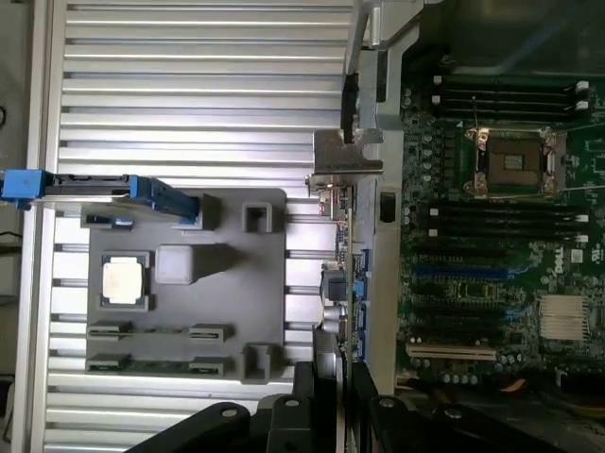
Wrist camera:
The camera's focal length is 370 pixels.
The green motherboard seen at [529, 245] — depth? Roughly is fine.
38 cm.

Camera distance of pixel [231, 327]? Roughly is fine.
40 cm.

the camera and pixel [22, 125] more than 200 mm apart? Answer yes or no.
Yes.

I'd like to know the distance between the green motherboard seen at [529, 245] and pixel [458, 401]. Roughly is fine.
17 cm.

